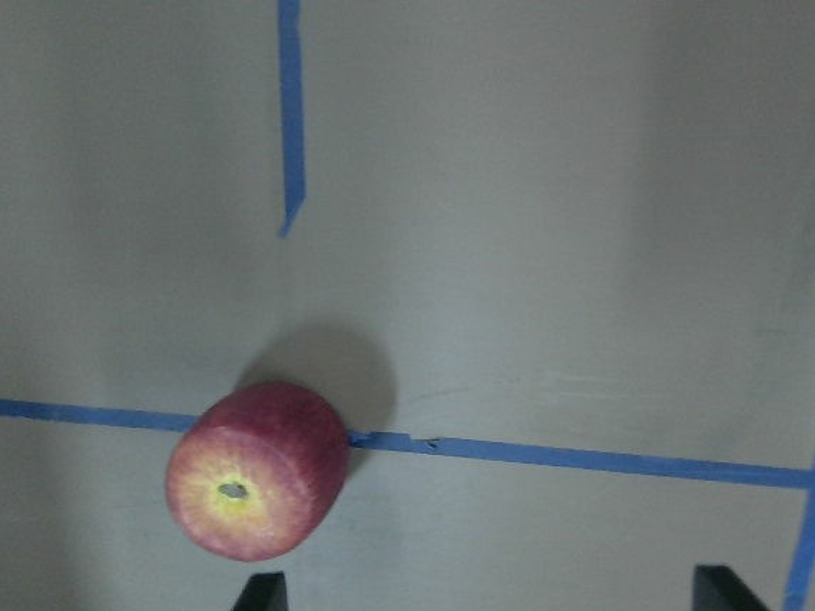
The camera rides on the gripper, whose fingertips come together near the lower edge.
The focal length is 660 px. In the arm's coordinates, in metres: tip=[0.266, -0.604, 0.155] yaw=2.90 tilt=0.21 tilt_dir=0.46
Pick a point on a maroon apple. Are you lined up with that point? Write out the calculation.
Maroon apple: pixel (257, 471)
Spot straight below the gripper: (517, 393)
Offset right in the image ~ -0.105 m
Offset up in the image ~ -0.019 m
Image right, in the arm's axes = (cos(yaw), sin(yaw)) = (cos(2.90), sin(2.90)) = (-0.971, 0.239)
Image up, in the arm's axes = (-sin(yaw), cos(yaw)) = (-0.239, -0.971)
Move = offset right * image right + offset up * image up = -0.105 * (-0.971, 0.239) + (-0.019) * (-0.239, -0.971) = (0.106, -0.007) m
Target = tip + move = (0.266, -0.604) + (0.106, -0.007) = (0.372, -0.611) m
Length of the move = sqrt(0.106**2 + (-0.007)**2) = 0.106 m
Lined up (within 0.02 m)? 0.106 >= 0.02, so no
